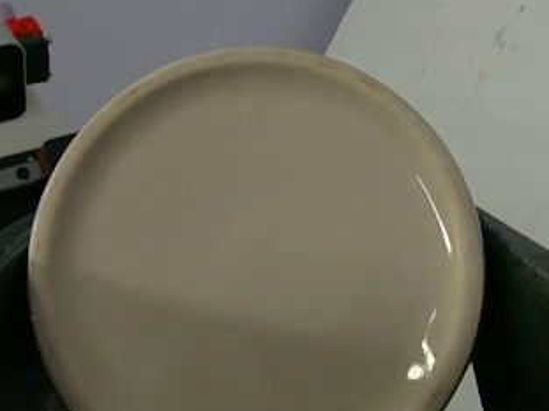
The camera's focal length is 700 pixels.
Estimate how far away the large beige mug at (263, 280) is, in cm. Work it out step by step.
Real size ≈ 7.0 cm
Endpoints: (39, 206), (469, 349)
Apparent size = √((469 − 39)² + (349 − 206)²) = 453 px
Depth = focal length × real size ÷ apparent size = 700 × 7.0 ÷ 453 = 10.8 cm
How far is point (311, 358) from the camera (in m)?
0.102
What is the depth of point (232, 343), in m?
0.104
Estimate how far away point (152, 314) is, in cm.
10.5
